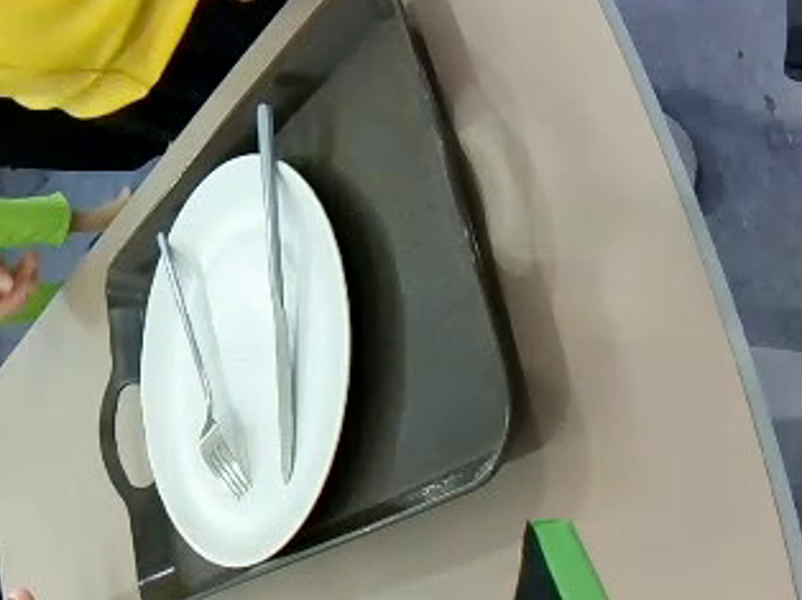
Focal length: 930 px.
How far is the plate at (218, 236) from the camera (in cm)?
58.2
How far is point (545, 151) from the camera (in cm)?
40.5
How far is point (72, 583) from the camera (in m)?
0.855
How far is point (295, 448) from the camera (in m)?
0.520
